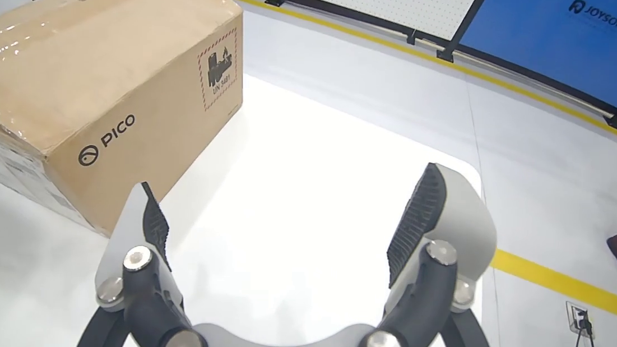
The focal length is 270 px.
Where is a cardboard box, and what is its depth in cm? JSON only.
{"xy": [101, 86], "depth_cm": 22.4}
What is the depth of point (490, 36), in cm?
205.8
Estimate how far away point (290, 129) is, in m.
0.450
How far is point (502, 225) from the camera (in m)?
1.241
